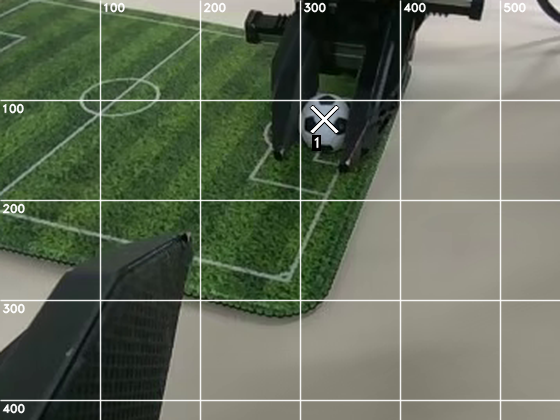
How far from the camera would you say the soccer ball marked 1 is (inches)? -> 9.5 in
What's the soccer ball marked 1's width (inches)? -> 0.7 in
